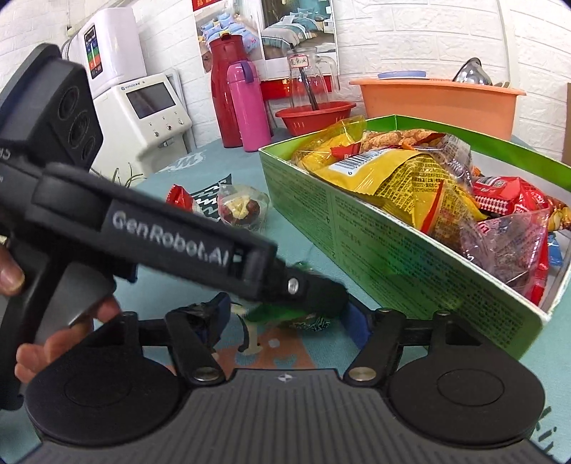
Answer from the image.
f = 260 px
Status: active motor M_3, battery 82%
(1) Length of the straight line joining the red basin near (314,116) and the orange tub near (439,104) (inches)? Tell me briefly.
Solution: It's about 10.0 inches.
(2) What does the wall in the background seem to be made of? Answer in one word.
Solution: Brick
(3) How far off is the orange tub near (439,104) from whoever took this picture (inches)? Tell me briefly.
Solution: The camera is 12.9 inches from the orange tub near (439,104).
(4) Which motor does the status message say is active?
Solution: M_3
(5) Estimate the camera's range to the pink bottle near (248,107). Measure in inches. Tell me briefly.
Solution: 19.7 inches or so.
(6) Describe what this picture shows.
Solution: A black gripper reaches over a table beside a green box of packaged snacks, with bottles, tubs and a white device in the background.
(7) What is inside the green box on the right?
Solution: Colorful snack bags
